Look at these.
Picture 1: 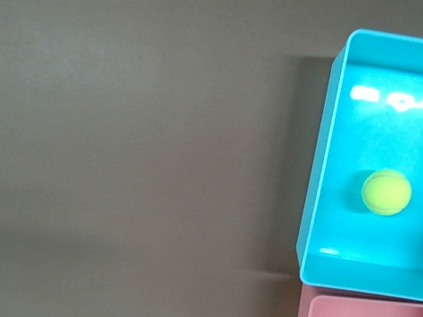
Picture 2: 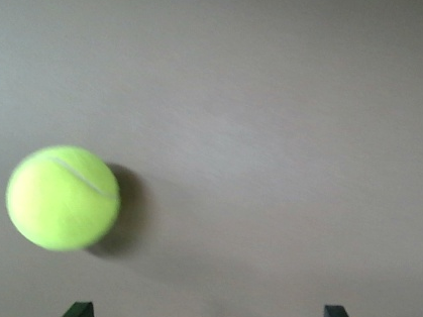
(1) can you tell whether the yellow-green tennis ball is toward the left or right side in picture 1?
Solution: Right.
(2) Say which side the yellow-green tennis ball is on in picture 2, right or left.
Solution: Left.
